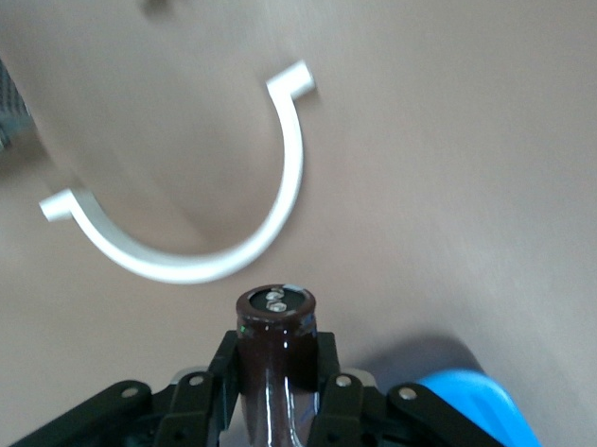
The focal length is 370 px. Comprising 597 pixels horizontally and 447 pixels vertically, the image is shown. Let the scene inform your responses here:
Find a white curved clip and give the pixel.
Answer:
(185, 266)

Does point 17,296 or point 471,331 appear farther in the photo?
point 17,296

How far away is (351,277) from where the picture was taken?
25.7 cm

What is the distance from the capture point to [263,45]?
232 millimetres

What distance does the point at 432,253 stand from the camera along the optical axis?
24.7cm

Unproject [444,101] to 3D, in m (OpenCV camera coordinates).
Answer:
(0.091, -0.076, 0.227)

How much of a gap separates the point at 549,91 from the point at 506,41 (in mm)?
40

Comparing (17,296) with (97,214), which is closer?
(97,214)

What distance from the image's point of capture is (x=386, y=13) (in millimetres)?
220

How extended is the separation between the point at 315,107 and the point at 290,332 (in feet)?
0.518

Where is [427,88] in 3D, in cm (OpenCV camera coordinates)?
(8.0, -8.4, 22.6)

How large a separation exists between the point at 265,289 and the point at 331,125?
5.18 inches

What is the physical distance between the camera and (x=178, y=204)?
0.852 feet

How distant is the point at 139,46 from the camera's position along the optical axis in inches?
9.45

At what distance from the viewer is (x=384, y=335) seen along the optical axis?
263mm

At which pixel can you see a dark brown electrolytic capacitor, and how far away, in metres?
[274,322], 0.123 metres

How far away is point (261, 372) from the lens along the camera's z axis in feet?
0.418

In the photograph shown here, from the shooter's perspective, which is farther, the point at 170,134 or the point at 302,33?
the point at 170,134

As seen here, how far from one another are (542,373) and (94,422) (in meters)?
0.284
